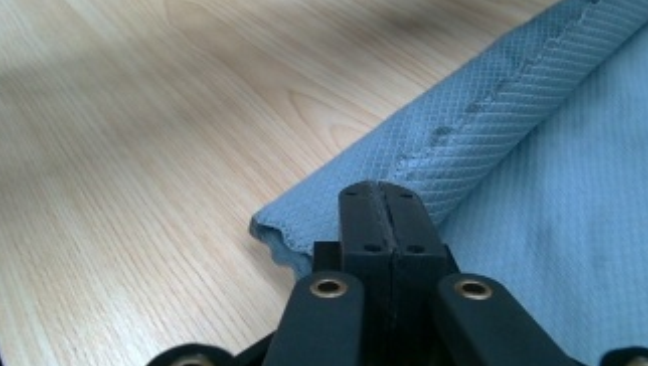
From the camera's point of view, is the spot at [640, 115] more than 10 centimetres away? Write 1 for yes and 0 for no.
1
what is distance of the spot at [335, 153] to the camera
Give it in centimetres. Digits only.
18
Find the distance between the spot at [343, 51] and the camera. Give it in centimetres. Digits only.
22
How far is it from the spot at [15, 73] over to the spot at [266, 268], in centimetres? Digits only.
19
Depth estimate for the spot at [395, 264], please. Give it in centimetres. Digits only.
8
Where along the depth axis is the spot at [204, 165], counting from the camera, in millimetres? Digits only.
181
